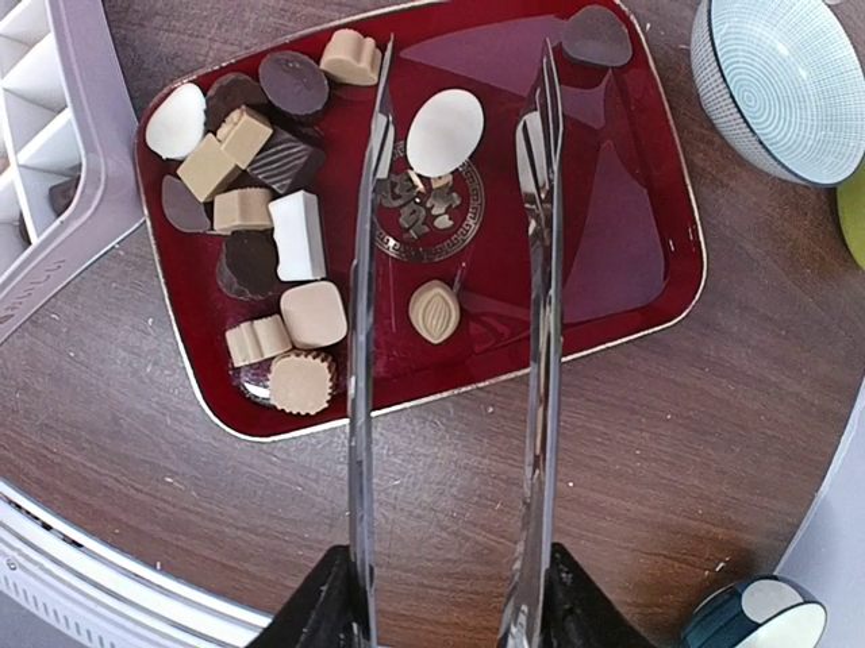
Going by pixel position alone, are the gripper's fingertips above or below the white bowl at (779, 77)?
below
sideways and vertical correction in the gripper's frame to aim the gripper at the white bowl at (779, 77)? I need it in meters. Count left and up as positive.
(-0.184, +0.137)
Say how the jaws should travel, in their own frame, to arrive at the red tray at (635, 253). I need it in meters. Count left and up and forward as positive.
(-0.092, +0.034, +0.138)
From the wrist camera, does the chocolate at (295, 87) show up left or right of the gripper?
left
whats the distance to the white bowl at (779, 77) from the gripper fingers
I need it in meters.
0.277
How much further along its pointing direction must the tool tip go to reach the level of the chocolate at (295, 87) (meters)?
0.130
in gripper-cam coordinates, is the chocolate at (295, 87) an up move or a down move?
up
